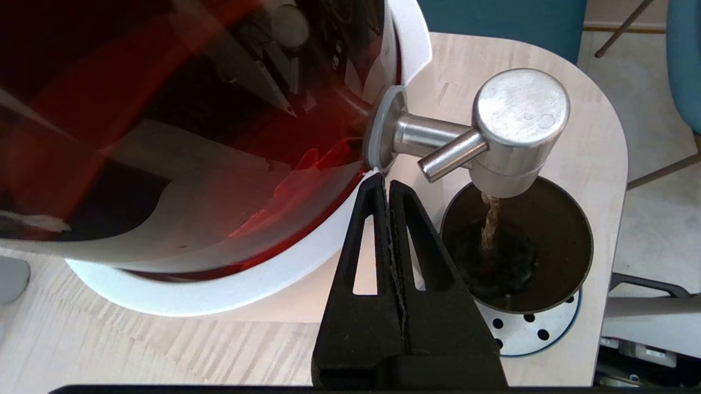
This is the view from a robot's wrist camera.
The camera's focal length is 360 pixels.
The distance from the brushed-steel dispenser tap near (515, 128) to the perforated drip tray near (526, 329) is two hundred thirty-four millimetres.
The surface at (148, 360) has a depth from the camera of four hundred nineteen millimetres.
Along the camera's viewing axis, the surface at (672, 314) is six hundred seventy-four millimetres out.
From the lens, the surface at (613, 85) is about one thousand forty-two millimetres away.
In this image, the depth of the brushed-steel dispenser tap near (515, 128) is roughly one hundred millimetres.
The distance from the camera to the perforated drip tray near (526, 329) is two hundred seventy-eight millimetres.
